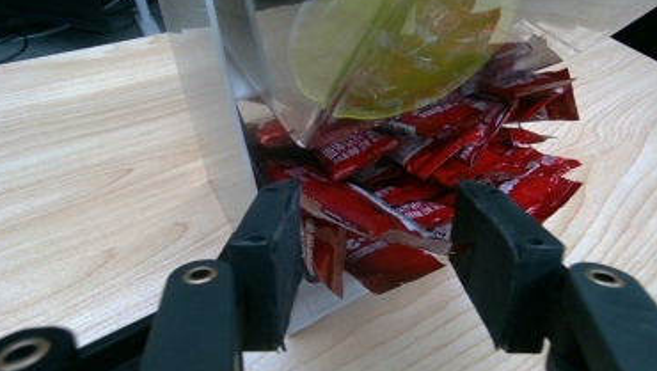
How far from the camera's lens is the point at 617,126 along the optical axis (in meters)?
0.33

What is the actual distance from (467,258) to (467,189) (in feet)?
0.06

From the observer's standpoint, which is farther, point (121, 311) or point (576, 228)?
point (576, 228)

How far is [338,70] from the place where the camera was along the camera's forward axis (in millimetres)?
89

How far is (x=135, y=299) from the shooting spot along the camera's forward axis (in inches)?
8.27

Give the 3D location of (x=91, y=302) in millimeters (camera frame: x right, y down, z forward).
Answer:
(-126, 63, 207)

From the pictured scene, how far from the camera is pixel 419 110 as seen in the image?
11.7 centimetres

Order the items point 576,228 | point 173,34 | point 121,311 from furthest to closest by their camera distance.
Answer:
1. point 576,228
2. point 121,311
3. point 173,34

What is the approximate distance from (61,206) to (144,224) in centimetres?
5.6

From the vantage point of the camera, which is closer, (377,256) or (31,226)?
(377,256)

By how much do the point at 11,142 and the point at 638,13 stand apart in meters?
0.37

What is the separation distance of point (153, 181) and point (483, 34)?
9.20 inches

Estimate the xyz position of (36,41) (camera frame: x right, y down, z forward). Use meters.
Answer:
(-1.090, -0.538, 1.465)

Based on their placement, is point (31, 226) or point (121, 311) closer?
point (121, 311)

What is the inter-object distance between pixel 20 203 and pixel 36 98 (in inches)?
4.39

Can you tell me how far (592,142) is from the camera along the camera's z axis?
0.32 meters

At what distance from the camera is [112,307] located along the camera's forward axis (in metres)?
0.21

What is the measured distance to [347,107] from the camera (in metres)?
0.10

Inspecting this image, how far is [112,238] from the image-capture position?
0.767ft

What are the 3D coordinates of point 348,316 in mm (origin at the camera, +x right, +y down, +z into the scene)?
(11, 72, 209)

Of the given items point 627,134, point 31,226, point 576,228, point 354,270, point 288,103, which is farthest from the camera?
point 627,134

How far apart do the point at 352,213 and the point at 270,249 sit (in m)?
0.05

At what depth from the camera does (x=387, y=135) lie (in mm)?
126
